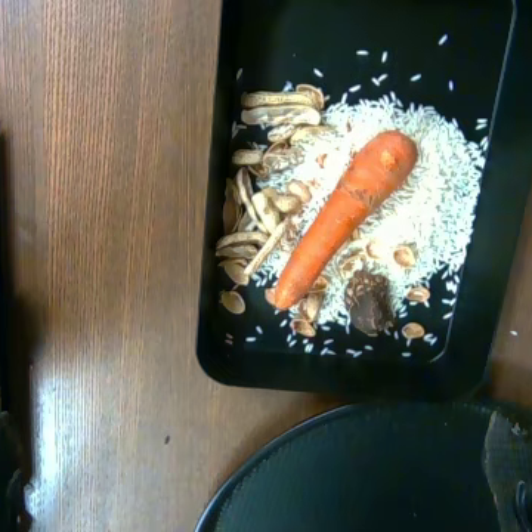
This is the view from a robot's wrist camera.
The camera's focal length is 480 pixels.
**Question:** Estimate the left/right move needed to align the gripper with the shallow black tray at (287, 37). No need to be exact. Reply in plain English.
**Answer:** Should be 0.02 m right.

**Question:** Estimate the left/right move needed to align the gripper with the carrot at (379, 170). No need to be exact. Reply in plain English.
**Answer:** Should be 0.07 m right.

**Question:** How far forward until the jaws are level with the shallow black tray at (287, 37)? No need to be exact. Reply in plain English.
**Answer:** About 0.26 m.

